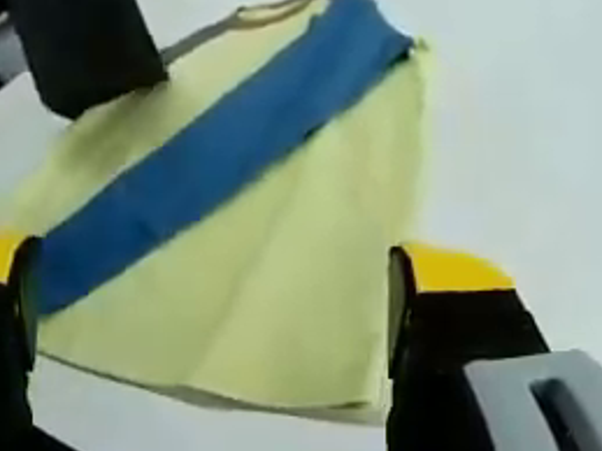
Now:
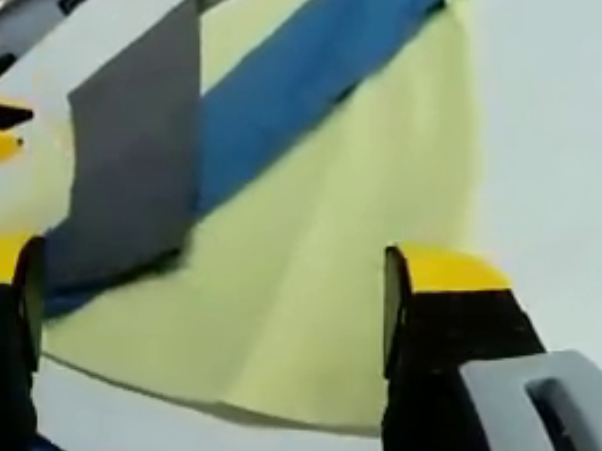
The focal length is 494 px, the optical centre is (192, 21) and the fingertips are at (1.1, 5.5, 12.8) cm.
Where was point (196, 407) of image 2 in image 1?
[159, 391]
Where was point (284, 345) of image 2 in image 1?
[245, 340]
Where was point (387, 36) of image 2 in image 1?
[354, 82]
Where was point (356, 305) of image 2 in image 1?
[313, 312]
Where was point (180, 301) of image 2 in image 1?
[151, 303]
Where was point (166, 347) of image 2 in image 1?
[135, 340]
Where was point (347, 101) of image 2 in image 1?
[314, 138]
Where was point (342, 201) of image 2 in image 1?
[304, 225]
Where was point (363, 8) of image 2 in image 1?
[337, 54]
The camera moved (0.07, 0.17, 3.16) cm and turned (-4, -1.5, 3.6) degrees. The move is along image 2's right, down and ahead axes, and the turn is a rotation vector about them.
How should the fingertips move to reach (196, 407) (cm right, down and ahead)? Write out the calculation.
In image 1: (159, 391)
Lens distortion: large, but it mostly cancels out here
Corrected for the turn = (159, 391) rotated by (4, 1.5, -3.6) degrees = (194, 340)
Shift in y = 340 − 407 = -67 px
Pixels from centre = 340 − 21 = 319 px
Depth = (focal length × move down − pixels from centre × move ahead) ÷ shift = (494 × 0.17 − 319 × 3.16) ÷ (-67) = (83.98 − 1008.04) ÷ (-67) = -924.06 ÷ (-67) = 13.8 cm
Right of the camera ≈ 0.1 cm
Down from the camera ≈ 14.0 cm
Offset = (right, down, depth) − fingertips = (0.1, 14.0, 13.8) − (1.1, 5.5, 12.8) = (-1.0, 8.5, 1.0) cm
If I closed now, would that point be between the fingertips? no
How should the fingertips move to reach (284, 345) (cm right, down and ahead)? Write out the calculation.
In image 1: (245, 340)
Lens distortion: large, but it mostly cancels out here
Corrected for the turn = (245, 340) rotated by (4, 1.5, -3.6) degrees = (274, 290)
Shift in y = 290 − 345 = -55 px
Pixels from centre = 290 − 21 = 269 px
Depth = (focal length × move down − pixels from centre × move ahead) ÷ shift = (494 × 0.17 − 269 × 3.16) ÷ (-55) = (83.98 − 850.04) ÷ (-55) = -766.06 ÷ (-55) = 13.9 cm
Right of the camera ≈ 3.1 cm
Down from the camera ≈ 11.0 cm
Offset = (right, down, depth) − fingertips = (3.1, 11.0, 13.9) − (1.1, 5.5, 12.8) = (2.0, 5.5, 1.1) cm
If I closed now, would that point be between the fingertips? no
